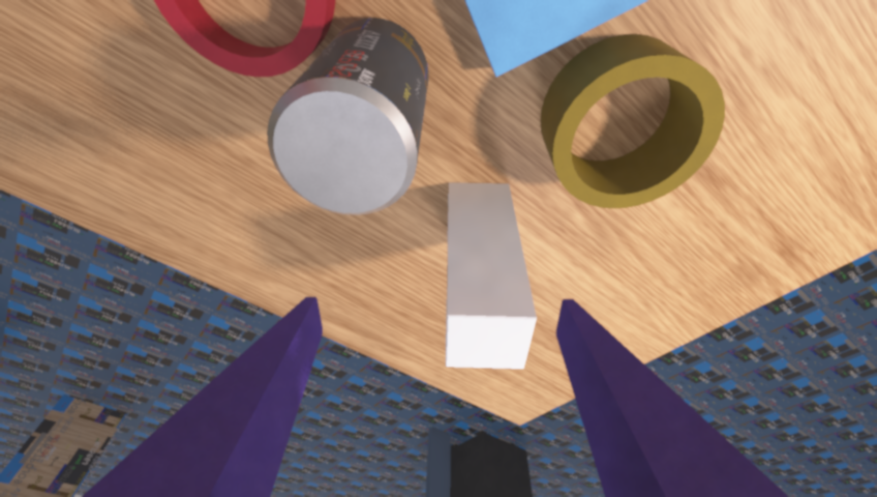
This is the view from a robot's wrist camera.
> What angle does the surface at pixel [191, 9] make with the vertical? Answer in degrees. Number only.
0
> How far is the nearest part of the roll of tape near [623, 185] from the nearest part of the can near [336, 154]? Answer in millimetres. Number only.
80
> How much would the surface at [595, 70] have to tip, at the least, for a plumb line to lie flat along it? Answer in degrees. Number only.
0
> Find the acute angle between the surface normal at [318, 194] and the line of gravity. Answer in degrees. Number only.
0
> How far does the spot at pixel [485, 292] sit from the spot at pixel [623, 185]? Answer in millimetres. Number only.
131
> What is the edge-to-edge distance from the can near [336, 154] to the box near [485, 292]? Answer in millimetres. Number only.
63
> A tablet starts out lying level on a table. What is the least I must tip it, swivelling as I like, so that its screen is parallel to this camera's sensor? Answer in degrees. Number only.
40
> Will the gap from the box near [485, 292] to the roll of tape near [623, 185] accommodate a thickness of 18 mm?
yep
